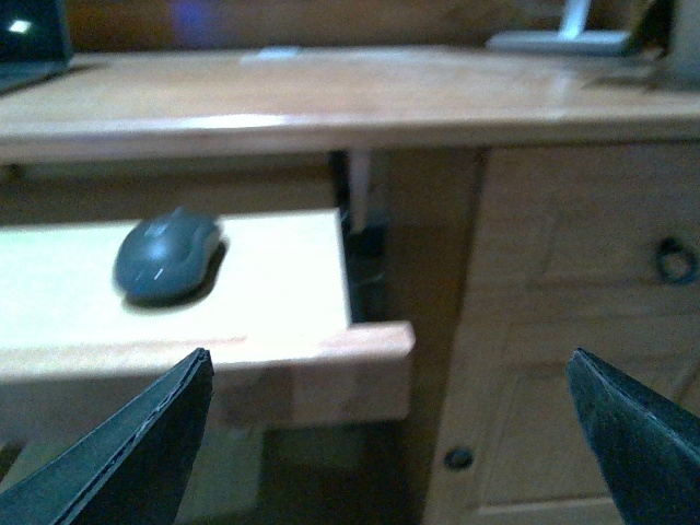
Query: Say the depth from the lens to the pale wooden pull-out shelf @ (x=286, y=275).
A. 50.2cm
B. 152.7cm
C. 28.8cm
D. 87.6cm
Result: C
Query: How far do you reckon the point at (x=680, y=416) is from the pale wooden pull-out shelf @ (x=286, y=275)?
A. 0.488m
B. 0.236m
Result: B
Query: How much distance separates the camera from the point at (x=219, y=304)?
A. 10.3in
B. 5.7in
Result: A
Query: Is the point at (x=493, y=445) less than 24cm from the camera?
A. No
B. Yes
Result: A
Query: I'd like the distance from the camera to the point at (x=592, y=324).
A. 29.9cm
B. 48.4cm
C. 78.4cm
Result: B
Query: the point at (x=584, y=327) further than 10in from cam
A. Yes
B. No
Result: A
